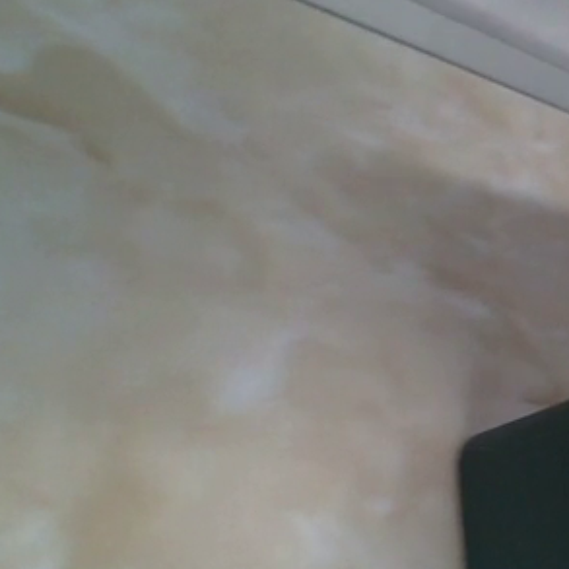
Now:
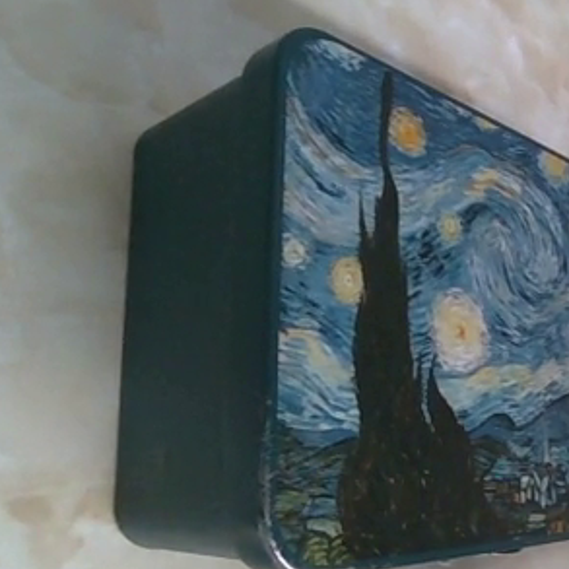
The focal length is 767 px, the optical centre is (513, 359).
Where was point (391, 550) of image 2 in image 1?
out of view
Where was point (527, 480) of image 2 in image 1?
out of view
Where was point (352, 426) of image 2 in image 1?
out of view
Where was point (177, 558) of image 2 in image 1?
out of view
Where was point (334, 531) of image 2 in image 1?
out of view
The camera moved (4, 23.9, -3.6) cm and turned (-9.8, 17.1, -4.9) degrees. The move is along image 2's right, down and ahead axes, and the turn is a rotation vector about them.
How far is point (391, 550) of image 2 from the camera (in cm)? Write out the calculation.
Same point in image 1: out of view, so can't triangulate
Depth ≈ 18.5 cm
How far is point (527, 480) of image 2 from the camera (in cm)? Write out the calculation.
Same point in image 1: out of view, so can't triangulate
Depth ≈ 23.0 cm
